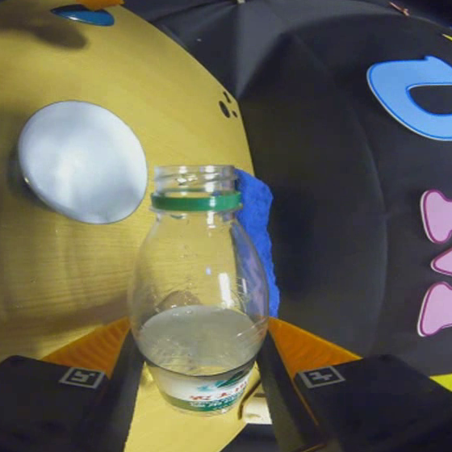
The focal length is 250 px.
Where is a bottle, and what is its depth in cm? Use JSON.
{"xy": [199, 298], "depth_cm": 9.3}
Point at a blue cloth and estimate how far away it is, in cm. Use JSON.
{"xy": [257, 197], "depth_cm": 40.8}
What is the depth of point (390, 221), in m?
0.356
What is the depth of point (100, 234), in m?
0.166
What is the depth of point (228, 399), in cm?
11.0
